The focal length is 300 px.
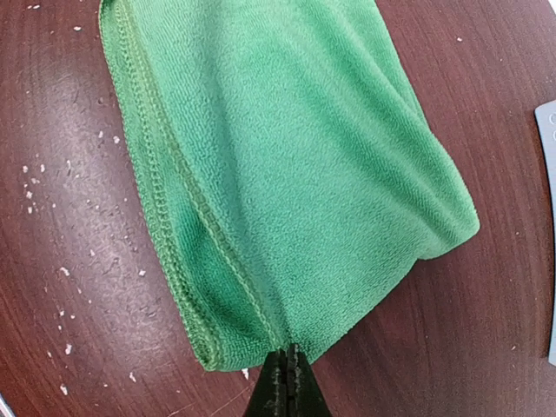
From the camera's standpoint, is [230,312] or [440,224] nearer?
[230,312]

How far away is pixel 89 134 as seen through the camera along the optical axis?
5.06 inches

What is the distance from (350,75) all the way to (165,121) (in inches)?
3.77

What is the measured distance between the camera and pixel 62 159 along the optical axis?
125mm

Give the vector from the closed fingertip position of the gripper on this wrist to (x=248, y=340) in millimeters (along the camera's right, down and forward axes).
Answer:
(-15, -1, 18)

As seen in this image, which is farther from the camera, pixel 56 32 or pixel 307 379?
pixel 56 32

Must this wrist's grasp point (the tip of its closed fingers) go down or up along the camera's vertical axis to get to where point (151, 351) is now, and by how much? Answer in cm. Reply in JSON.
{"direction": "down", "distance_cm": 2.2}

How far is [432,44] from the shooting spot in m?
0.17

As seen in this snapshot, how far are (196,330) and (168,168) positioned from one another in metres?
0.07

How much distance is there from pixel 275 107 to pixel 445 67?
5.25 inches

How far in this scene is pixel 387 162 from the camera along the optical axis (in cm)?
14.4

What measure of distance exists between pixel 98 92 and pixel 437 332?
0.25 metres

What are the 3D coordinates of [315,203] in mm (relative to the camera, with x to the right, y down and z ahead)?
(16, -1, 137)

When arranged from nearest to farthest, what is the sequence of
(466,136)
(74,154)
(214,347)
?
(214,347), (74,154), (466,136)

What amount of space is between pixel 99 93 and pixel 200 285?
11.4 cm

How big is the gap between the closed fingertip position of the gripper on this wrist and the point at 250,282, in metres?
0.04

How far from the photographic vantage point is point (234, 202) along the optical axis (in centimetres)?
12.2

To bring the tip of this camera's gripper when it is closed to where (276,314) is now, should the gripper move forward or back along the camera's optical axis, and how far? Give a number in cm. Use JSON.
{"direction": "forward", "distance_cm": 2.6}

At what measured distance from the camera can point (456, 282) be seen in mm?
169

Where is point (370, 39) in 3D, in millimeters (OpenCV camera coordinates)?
(51, -97, 147)

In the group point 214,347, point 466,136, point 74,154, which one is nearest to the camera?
point 214,347

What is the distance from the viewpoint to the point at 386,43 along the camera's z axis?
151 millimetres

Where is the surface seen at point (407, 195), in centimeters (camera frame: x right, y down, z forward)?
(6.5, -0.6, 14.5)

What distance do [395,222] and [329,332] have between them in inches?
2.54

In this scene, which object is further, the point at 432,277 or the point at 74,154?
the point at 432,277

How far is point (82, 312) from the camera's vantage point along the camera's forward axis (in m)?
0.13

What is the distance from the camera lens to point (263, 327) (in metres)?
0.11
